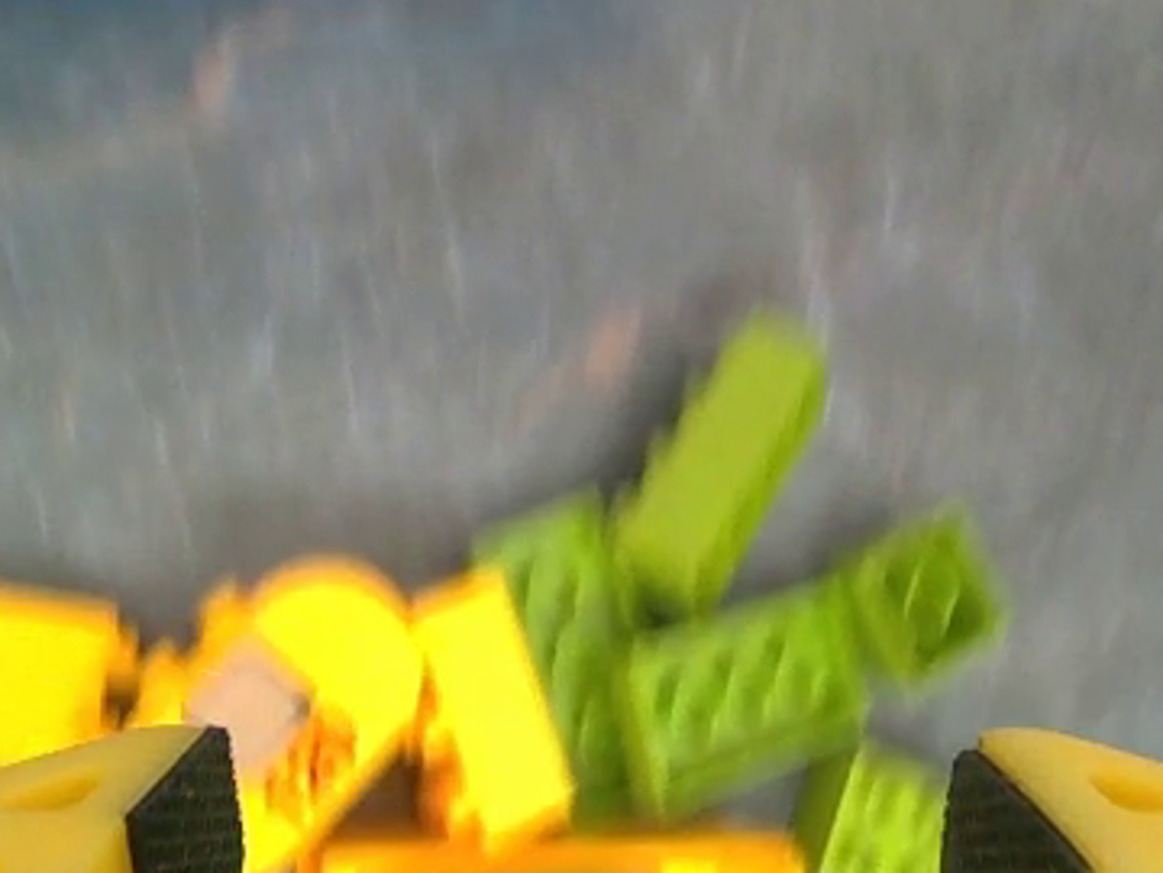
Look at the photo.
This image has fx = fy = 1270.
Which direction of camera yaw, left or right, would bring the green brick at [867, 822] closer to the middle of the image?

right

Is a rightward move in the image the correct choice for getting from the green brick at [867, 822] to the orange lego at [495, 767]?

no

